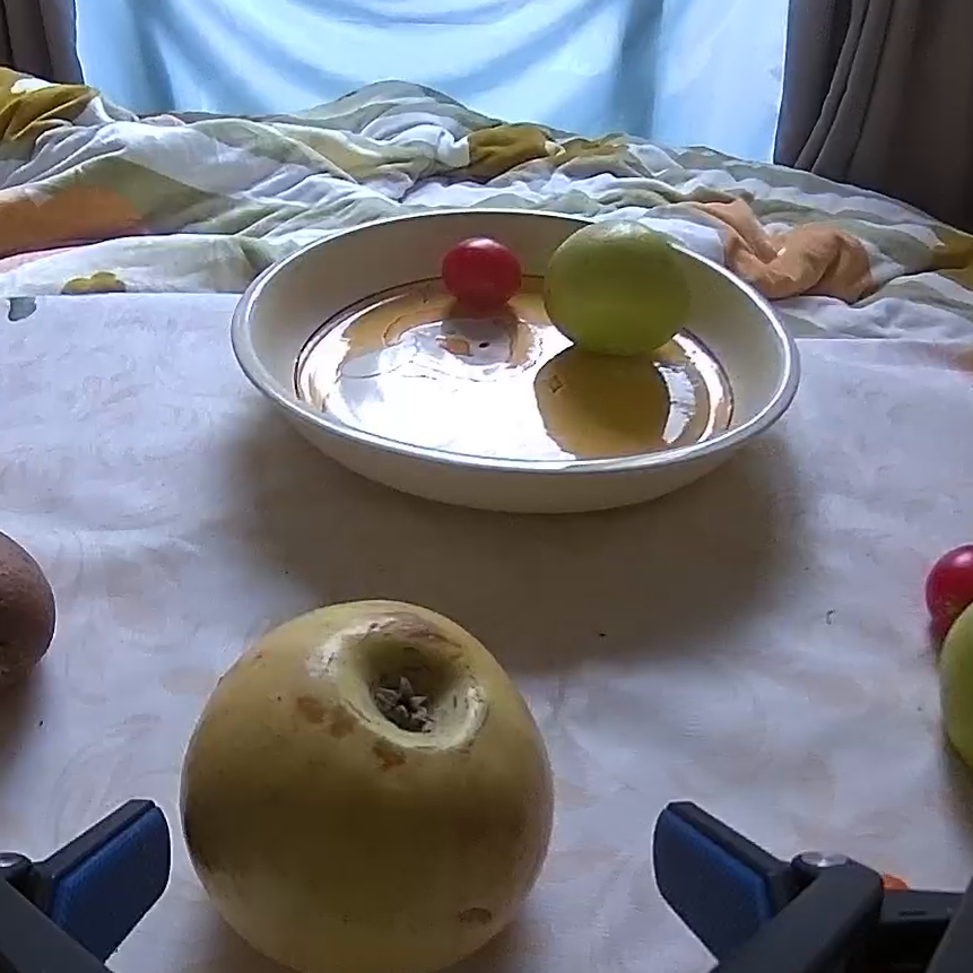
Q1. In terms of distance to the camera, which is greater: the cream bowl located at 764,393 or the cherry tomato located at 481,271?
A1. the cherry tomato

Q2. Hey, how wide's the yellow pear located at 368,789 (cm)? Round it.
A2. 6cm

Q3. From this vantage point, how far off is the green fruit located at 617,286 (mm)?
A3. 273mm

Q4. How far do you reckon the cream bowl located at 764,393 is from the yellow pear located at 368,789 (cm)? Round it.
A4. 21cm

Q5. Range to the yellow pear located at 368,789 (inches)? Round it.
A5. 4in

